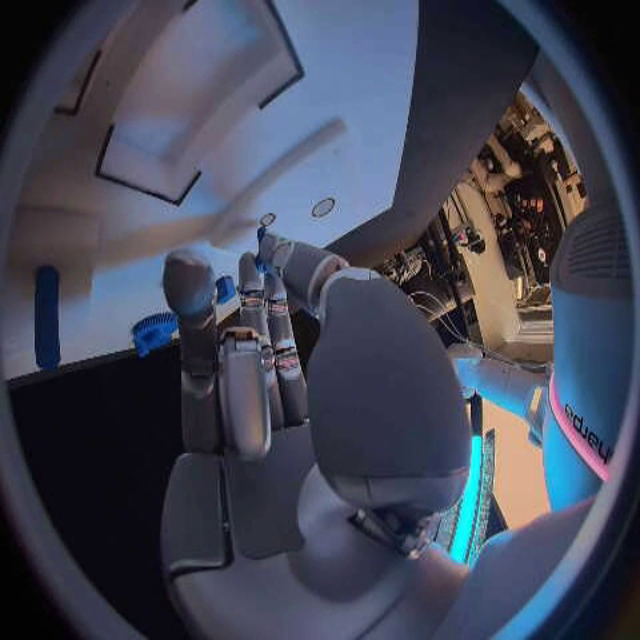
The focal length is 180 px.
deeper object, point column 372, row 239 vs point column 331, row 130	point column 372, row 239
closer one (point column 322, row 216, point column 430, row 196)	point column 322, row 216
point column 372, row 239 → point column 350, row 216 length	144 millimetres
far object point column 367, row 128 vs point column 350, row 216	point column 350, row 216
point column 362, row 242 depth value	306 millimetres
